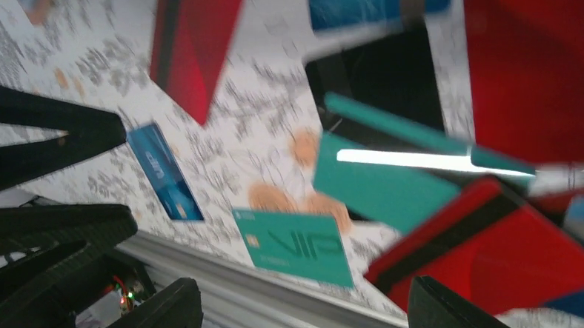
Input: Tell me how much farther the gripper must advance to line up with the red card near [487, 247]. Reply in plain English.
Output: Depth-wise, along the approach, the red card near [487, 247] lies in front of the fingers by 37 millimeters.
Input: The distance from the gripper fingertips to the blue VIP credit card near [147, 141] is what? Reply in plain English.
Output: Distance from the fingertips to the blue VIP credit card near [147, 141]: 204 millimeters.
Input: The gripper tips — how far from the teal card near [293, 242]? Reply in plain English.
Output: The separation between the fingertips and the teal card near [293, 242] measures 111 millimeters.
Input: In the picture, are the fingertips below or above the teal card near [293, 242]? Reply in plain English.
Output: In the picture, the fingertips are below the teal card near [293, 242].
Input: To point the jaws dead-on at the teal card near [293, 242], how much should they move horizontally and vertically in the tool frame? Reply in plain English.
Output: In gripper coordinates, pointing the fingers straight at the teal card near [293, 242] calls for a shift of 11 millimeters left and 53 millimeters down.
